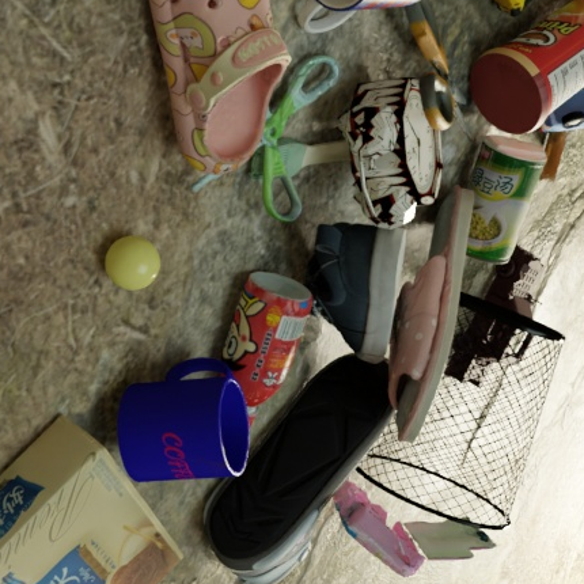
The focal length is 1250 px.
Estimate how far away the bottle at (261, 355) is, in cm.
107.8
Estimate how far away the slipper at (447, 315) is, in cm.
119.2
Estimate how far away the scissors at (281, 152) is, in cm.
97.6
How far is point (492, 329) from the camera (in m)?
1.403
